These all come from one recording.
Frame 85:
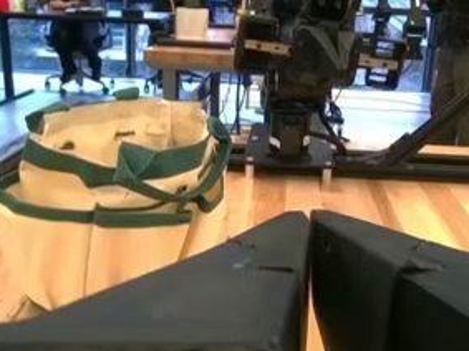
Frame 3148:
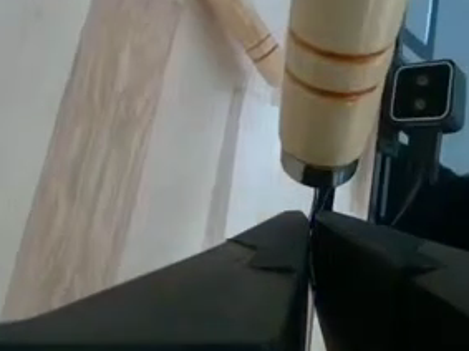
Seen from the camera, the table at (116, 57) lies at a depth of 24 cm.
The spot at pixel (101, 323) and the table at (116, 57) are 21 cm apart.
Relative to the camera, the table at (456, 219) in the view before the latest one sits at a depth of 62 cm.
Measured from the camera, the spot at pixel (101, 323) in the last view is 4 cm away.
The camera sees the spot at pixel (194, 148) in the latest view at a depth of 27 cm.
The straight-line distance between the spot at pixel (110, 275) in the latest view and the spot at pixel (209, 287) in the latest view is 19 cm.
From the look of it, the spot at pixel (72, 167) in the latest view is 23 cm from the camera.
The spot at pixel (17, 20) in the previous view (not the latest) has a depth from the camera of 432 cm.
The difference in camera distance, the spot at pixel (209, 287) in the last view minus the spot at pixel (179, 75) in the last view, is -21 cm.
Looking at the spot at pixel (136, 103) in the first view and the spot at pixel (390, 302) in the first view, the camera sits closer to the spot at pixel (390, 302) in the first view.
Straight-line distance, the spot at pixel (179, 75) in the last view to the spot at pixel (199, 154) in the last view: 4 cm.
